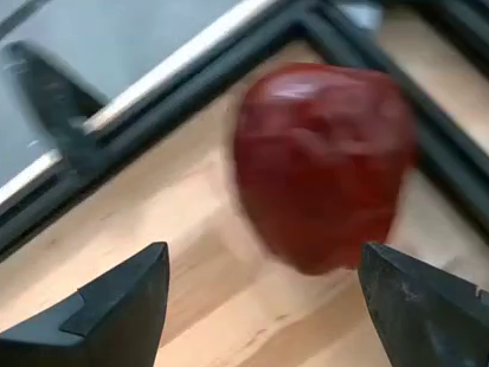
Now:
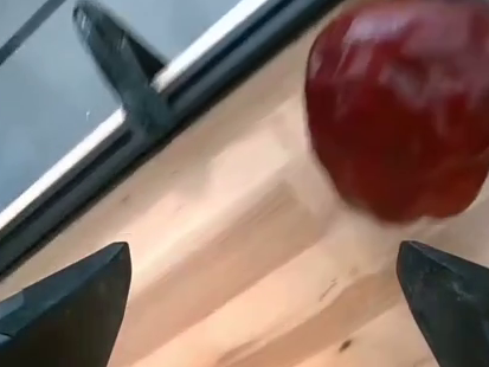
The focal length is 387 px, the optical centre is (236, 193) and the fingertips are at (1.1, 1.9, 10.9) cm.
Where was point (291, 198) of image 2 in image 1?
[220, 245]
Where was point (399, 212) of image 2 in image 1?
[318, 262]
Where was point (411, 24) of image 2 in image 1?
[322, 89]
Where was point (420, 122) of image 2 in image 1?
[333, 178]
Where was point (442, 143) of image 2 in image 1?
[352, 199]
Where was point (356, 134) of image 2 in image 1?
[276, 187]
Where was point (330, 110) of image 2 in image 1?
[254, 164]
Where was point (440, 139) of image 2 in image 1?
[350, 194]
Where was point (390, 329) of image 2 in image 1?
out of view
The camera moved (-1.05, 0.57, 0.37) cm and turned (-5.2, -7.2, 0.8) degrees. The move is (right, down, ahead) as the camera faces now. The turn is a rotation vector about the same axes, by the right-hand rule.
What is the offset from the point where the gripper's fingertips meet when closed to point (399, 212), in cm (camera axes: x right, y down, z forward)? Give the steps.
In image 1: (318, 262)
Lens distortion: small
With the camera's turn undone = (318, 262) rotated by (5.2, 7.2, -0.8) degrees = (370, 226)
Disparity in x = 370 − 399 = -29 px
Pixels from centre = 370 − 236 = 134 px
Depth = (focal length × move right − pixels from centre × move ahead) / disparity = (387 × (-1.05) − 134 × 0.37) / (-29) = (-406.35 − 49.58) / (-29) = -455.93 / (-29) = 15.7 cm
Right of the camera = (x − centre x) × depth / focal length = (399 − 236) × 15.7 / 387 = 6.6 cm
Down from the camera = (y − centre y) × depth / focal length = (212 − 193) × 15.7 / 387 = 0.8 cm
From the fingertips = (right, down, depth) − fingertips = (6.6, 0.8, 15.7) − (1.1, 1.9, 10.9) = (5.5, -1.1, 4.8) cm
Between the fingers? no
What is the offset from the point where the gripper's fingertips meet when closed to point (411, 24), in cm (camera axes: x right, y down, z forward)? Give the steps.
In image 1: (322, 89)
Lens distortion: small
With the camera's turn undone = (322, 89) rotated by (5.2, 7.2, -0.8) degrees = (376, 44)
Disparity in x = 376 − 411 = -35 px
Pixels from centre = 376 − 236 = 140 px
Depth = (focal length × move right − pixels from centre × move ahead) / disparity = (387 × (-1.05) − 140 × 0.37) / (-35) = (-406.35 − 51.8) / (-35) = -458.15 / (-35) = 13.1 cm
Right of the camera = (x − centre x) × depth / focal length = (411 − 236) × 13.1 / 387 = 5.9 cm
Down from the camera = (y − centre y) × depth / focal length = (24 − 193) × 13.1 / 387 = -5.7 cm
From the fingertips = (right, down, depth) − fingertips = (5.9, -5.7, 13.1) − (1.1, 1.9, 10.9) = (4.8, -7.6, 2.2) cm
Between the fingers? no
